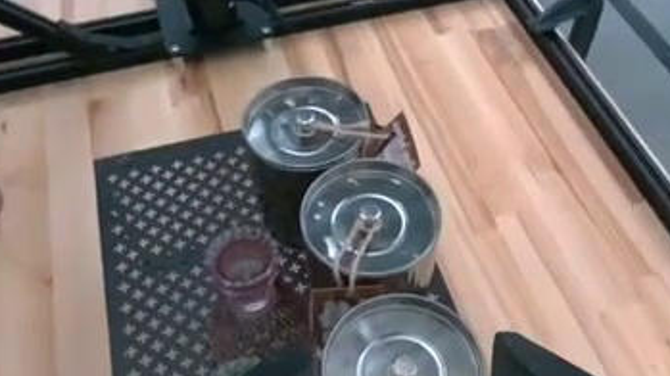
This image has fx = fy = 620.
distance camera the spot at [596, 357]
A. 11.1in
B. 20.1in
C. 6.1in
B
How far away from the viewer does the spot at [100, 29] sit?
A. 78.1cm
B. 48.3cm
A
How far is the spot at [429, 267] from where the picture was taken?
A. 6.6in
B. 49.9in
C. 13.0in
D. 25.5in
C
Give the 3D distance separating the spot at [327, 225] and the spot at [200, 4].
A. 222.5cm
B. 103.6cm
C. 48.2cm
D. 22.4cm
C
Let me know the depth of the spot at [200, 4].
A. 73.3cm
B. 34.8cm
A
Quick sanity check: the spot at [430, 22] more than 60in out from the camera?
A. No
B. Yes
A
